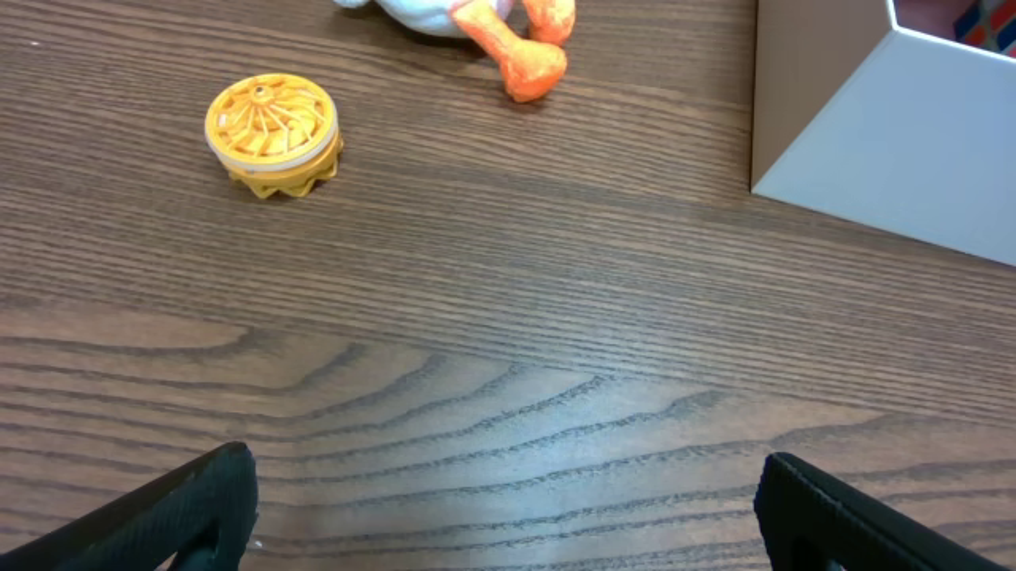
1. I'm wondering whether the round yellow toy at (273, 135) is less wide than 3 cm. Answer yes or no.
No
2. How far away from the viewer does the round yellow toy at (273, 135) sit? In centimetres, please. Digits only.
20.2
